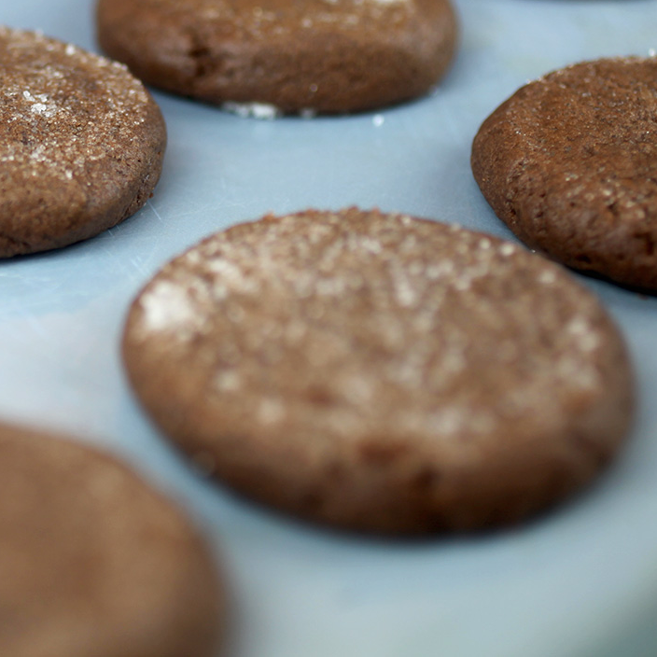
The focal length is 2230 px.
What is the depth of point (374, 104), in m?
0.337
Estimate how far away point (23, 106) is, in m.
0.308
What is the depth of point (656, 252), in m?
0.288
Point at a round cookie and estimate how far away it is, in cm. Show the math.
Position in the image: (382, 370)
Opposite edges: (127, 335), (633, 406)
Apparent size = sqrt((633 - 127)^2 + (406 - 335)^2) = 511 px
Physical size: about 5.9 cm
Distance from the camera = focal length * physical size / apparent size = 2230 * 5.9 / 511 = 25.7 cm
